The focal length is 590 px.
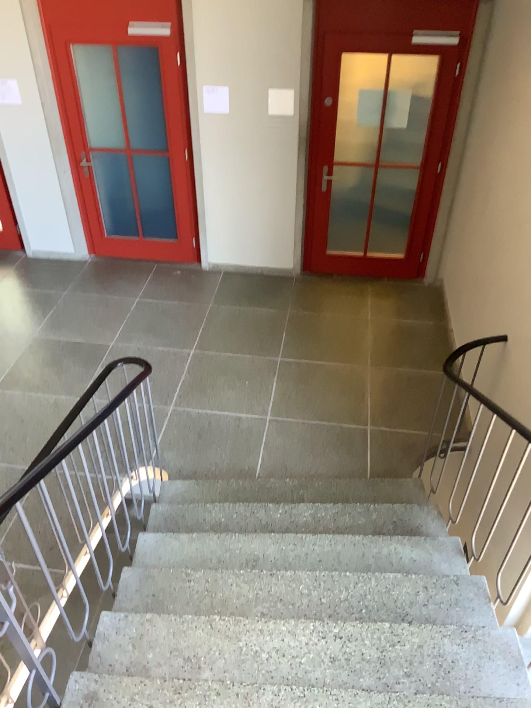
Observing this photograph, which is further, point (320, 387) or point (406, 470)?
point (320, 387)

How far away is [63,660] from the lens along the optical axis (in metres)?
2.01

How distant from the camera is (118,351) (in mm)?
4812

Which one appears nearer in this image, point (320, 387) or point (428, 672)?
point (428, 672)

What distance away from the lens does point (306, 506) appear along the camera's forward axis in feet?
11.0

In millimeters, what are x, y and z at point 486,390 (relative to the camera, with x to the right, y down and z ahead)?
(1424, 279, 3766)

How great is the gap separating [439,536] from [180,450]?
177 centimetres

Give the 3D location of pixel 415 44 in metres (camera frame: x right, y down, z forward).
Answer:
(1.16, -2.32, 4.52)

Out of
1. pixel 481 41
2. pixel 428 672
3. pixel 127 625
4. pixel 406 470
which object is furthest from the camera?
pixel 481 41

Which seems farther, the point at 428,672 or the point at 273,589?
the point at 273,589

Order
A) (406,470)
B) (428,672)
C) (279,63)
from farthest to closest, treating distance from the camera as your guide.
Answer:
(279,63) → (406,470) → (428,672)

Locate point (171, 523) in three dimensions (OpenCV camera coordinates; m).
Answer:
(-0.50, 0.95, 3.15)

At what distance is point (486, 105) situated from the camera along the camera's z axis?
14.0ft

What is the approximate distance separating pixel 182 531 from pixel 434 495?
1441mm

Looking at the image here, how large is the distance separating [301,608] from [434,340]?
9.64ft

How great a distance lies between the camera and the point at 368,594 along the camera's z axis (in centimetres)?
255

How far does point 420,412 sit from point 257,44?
10.3 feet

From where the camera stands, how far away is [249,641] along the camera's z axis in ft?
7.32

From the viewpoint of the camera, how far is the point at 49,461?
274 centimetres

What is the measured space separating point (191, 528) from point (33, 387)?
6.63ft

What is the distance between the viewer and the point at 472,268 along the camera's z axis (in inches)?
173

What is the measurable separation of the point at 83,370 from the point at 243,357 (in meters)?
1.27

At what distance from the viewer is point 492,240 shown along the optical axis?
4027 millimetres
